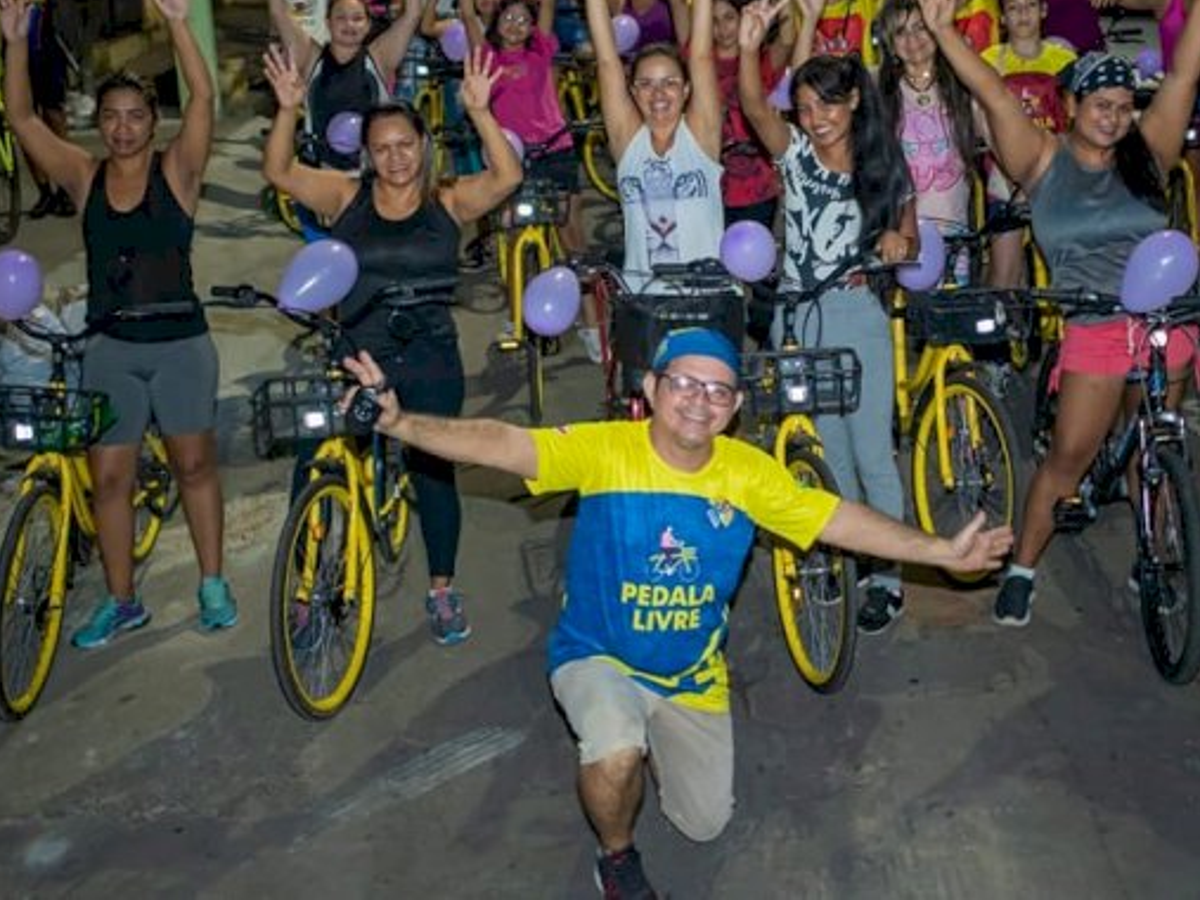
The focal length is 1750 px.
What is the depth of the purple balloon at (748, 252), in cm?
588.7
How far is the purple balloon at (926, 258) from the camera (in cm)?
637.7
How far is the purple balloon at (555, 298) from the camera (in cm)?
585.5
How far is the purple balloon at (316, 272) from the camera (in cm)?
545.7
